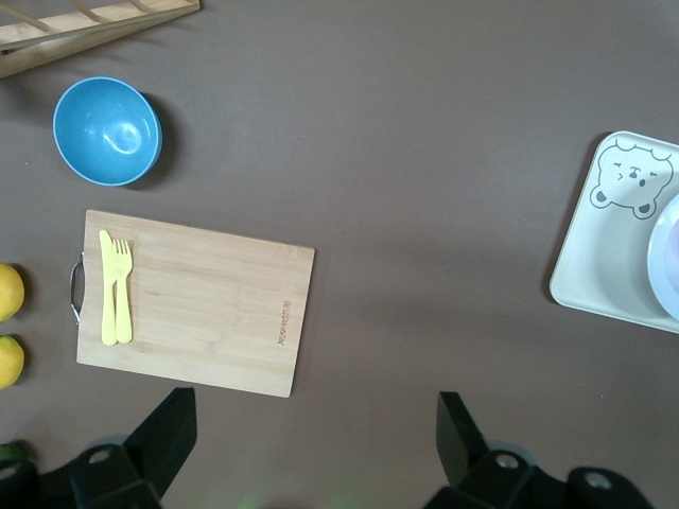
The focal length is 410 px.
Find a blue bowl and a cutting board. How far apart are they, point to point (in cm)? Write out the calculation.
Blue bowl: at (107, 127), depth ≈ 55.5 cm
Cutting board: at (218, 299), depth ≈ 61.0 cm
Gap across the image ≈ 27.4 cm
Depth gap = 61.0 - 55.5 = 5.5 cm
Total distance = √(gap across the image² + depth gap²) = √(27.4² + 5.5²) = 27.9 cm
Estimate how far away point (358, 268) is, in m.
0.619
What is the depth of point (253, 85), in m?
0.568
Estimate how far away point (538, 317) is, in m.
0.641
